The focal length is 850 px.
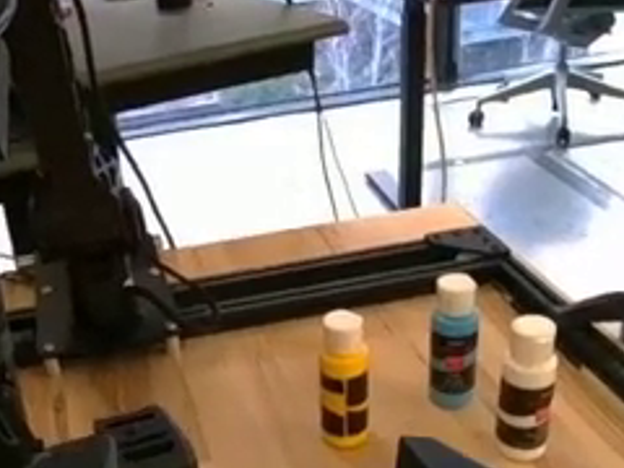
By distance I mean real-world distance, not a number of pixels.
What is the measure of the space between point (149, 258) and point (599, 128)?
126.81 inches

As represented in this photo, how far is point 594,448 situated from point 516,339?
4.29 inches

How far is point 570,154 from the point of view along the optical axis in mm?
3441

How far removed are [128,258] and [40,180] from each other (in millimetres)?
124

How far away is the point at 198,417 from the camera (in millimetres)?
639

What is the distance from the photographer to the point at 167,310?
2.388 feet

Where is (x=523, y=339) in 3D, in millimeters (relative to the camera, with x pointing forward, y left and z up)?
(558, -133, -69)

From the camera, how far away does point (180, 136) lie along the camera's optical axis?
381.5 cm

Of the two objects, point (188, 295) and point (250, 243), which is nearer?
point (188, 295)

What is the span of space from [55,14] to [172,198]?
2.677 metres

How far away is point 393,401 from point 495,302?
17.4 cm

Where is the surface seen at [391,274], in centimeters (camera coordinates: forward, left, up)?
(81.8, -7.2, -4.0)

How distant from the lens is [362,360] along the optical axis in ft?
1.907

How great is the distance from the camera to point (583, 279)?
2.567 meters

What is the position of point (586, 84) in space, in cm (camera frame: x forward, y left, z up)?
(371.1, -109.6, 59.6)

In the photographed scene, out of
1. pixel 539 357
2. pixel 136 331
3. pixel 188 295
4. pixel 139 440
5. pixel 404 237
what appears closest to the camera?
pixel 139 440

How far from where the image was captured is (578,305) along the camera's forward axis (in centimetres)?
71.2

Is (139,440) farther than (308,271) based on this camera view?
No

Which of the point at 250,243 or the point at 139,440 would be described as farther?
the point at 250,243

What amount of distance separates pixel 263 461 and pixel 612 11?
3.296 m

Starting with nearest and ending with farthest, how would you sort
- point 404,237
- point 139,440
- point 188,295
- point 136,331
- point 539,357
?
point 139,440, point 539,357, point 136,331, point 188,295, point 404,237

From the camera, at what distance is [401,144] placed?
113.48 inches

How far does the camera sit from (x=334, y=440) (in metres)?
0.604
